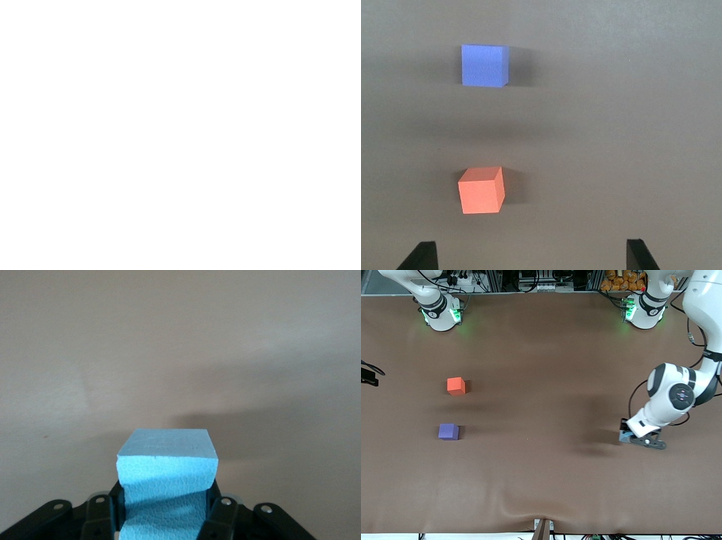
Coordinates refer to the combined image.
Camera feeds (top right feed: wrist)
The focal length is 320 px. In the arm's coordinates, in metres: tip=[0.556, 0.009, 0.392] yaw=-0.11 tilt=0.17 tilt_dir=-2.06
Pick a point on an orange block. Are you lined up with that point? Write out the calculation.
Orange block: pixel (482, 189)
Going straight down, the gripper lands at: (558, 102)
Offset right in the picture ≈ -0.125 m
Offset up in the picture ≈ -0.135 m
Picture right, in the arm's axes = (cos(yaw), sin(yaw)) = (cos(-0.11), sin(-0.11)) = (0.994, -0.110)
Picture up, in the arm's axes = (-sin(yaw), cos(yaw)) = (0.110, 0.994)
Move = offset right * picture right + offset up * picture up = -0.125 * (0.994, -0.110) + (-0.135) * (0.110, 0.994) = (-0.139, -0.120) m
New position = tip + move = (0.556, 0.009) + (-0.139, -0.120) = (0.417, -0.111) m
Length of the move = sqrt((-0.139)^2 + (-0.120)^2) = 0.184 m
Lined up (within 0.02 m)? 0.184 >= 0.02, so no
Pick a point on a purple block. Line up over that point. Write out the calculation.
Purple block: pixel (484, 65)
Going straight down, the gripper lands at: (558, 102)
Offset right in the picture ≈ -0.105 m
Offset up in the picture ≈ 0.068 m
Picture right, in the arm's axes = (cos(yaw), sin(yaw)) = (cos(-0.11), sin(-0.11)) = (0.994, -0.110)
Picture up, in the arm's axes = (-sin(yaw), cos(yaw)) = (0.110, 0.994)
Move = offset right * picture right + offset up * picture up = -0.105 * (0.994, -0.110) + 0.068 * (0.110, 0.994) = (-0.097, 0.079) m
New position = tip + move = (0.556, 0.009) + (-0.097, 0.079) = (0.459, 0.088) m
Length of the move = sqrt((-0.097)^2 + 0.079^2) = 0.125 m
Lined up to begin with (within 0.02 m)? 0.125 >= 0.02, so no
